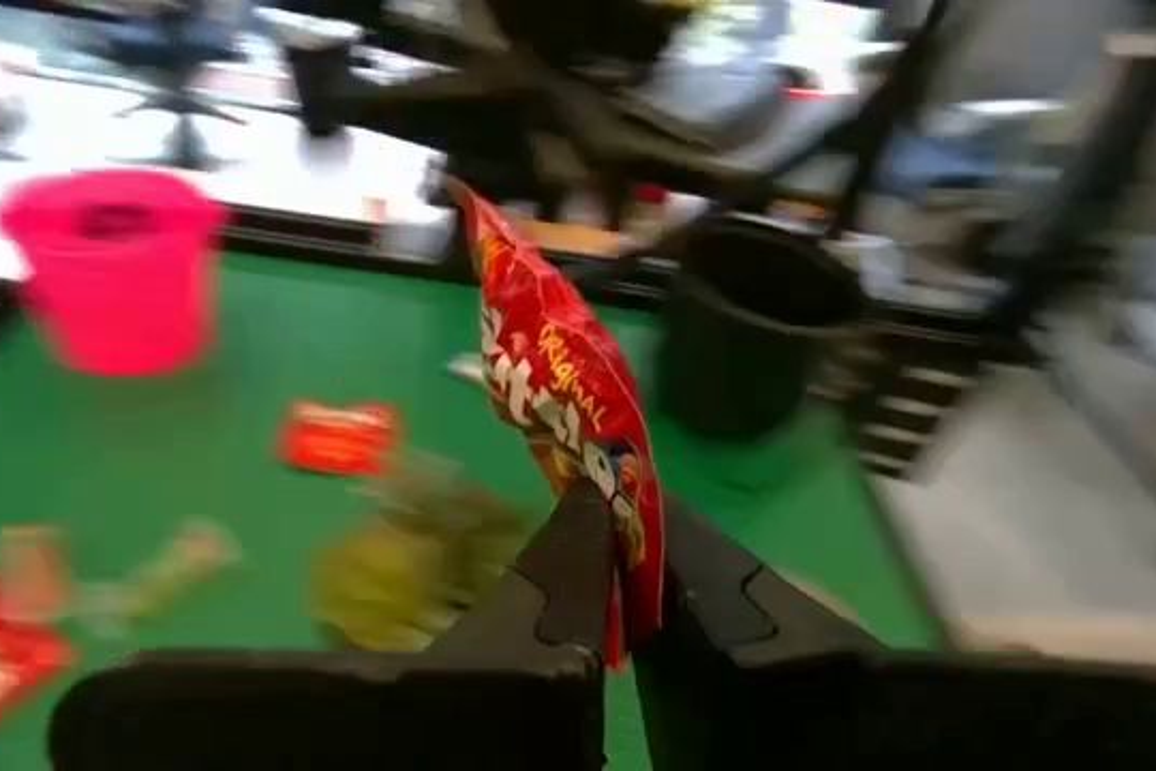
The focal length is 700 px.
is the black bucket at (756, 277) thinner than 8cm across No
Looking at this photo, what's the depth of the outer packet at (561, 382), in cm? 10.3cm
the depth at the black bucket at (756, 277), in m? 0.634m
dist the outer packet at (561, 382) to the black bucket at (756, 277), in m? 0.580m
